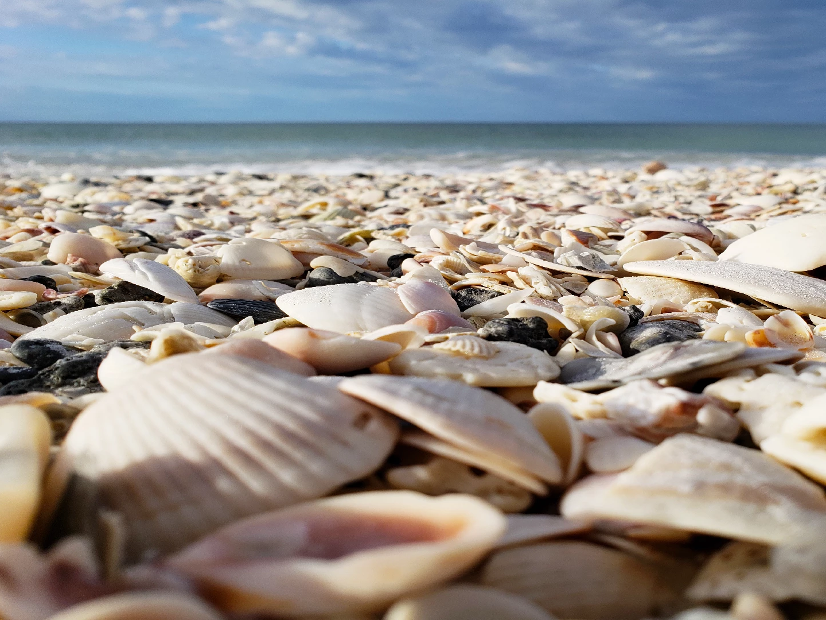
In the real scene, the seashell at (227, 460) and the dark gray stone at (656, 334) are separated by 4 in, point to point.
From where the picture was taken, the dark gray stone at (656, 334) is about 6 in away.
